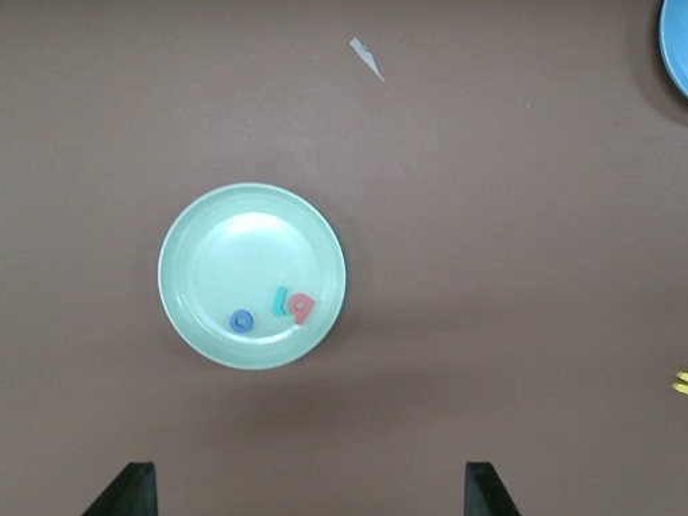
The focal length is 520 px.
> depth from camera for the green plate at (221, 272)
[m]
It's about 0.571 meters away.
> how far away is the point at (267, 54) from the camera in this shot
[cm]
It's roughly 56.2 centimeters from the lens.
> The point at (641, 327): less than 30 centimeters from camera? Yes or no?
no
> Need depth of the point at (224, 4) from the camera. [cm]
Around 55.6 centimeters.
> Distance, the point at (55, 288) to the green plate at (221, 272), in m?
The distance is about 0.183 meters.
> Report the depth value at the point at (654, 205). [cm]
59.4 centimeters.
